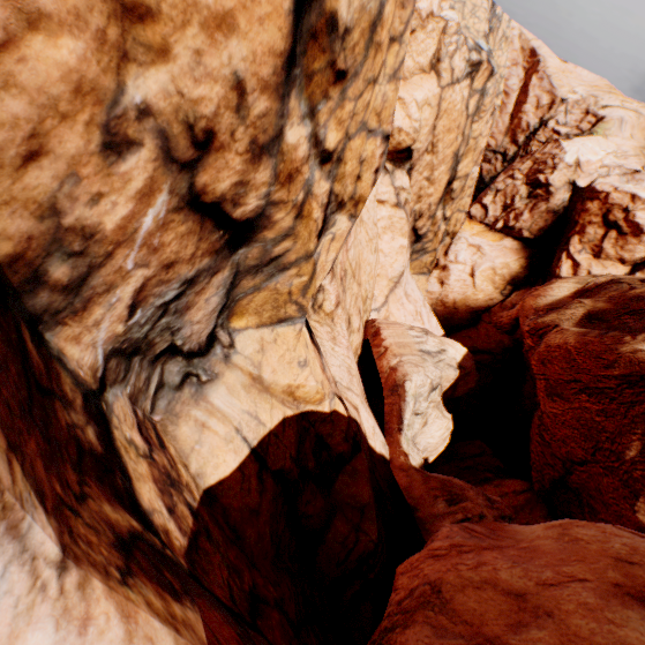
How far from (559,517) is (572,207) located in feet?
89.0

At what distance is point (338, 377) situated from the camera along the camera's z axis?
48.5 ft

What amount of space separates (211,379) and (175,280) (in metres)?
3.54

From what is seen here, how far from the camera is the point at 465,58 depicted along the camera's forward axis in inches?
946

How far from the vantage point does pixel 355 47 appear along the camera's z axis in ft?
22.5

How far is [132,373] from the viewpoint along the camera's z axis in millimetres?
7235

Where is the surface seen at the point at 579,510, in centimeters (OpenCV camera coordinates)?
(1114, 819, 1669)

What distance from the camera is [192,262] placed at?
694 centimetres

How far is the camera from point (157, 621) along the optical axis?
3361 millimetres

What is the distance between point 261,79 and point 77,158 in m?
3.00

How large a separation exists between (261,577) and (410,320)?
1910cm

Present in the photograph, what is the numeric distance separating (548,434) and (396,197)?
16084 mm

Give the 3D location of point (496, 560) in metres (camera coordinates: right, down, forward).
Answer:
(3.06, 4.20, 6.70)

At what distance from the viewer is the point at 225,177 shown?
6188mm

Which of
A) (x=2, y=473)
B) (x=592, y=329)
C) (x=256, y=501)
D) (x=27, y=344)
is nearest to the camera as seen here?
(x=2, y=473)

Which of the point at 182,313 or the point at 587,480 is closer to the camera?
the point at 182,313

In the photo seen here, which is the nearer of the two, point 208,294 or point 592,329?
point 208,294

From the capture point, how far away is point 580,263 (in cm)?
3145

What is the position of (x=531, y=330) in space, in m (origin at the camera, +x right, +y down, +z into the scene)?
(11.19, 0.43, 20.53)

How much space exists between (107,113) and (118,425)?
4.85 metres

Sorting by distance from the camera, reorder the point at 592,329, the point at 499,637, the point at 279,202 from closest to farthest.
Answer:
the point at 499,637
the point at 279,202
the point at 592,329

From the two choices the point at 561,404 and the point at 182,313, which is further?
the point at 561,404

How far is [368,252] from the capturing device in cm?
2079
